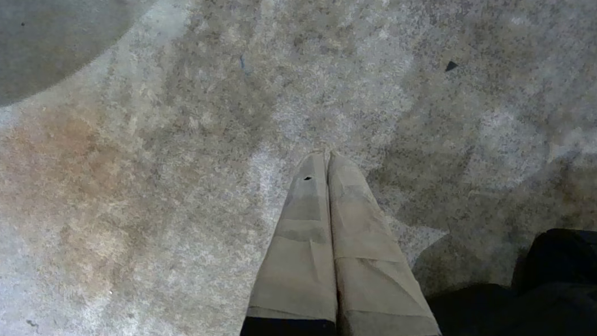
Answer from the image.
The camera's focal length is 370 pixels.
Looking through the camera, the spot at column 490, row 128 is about 0.452 meters away.
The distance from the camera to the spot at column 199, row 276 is 0.515 meters.
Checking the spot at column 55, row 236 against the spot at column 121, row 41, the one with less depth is the spot at column 121, row 41.
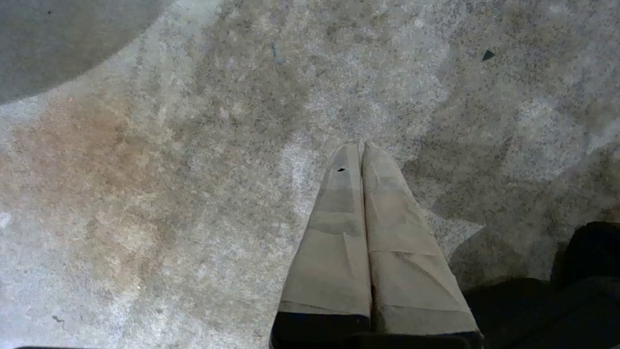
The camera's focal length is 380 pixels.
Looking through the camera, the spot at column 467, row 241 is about 0.488 meters away.
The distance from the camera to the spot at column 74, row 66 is 0.465 meters.
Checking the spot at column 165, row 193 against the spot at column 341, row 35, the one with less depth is the spot at column 341, row 35.
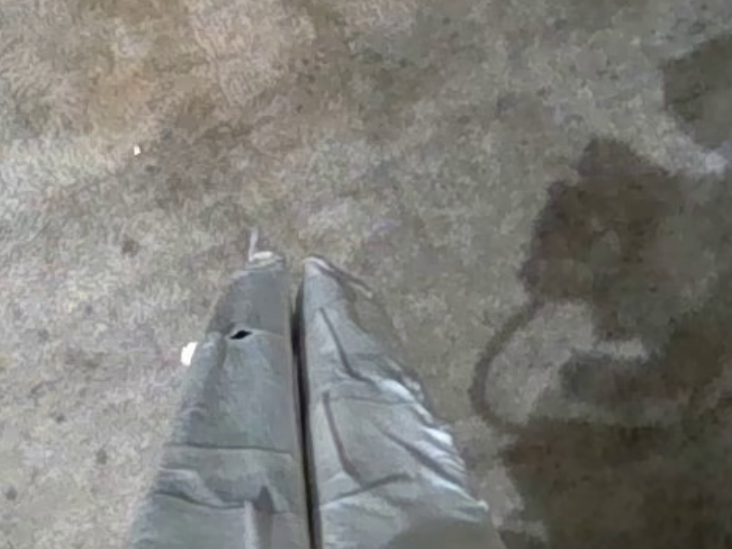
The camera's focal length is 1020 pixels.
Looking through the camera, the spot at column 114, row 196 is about 0.492 meters away.
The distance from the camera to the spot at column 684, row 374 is 0.534 meters.
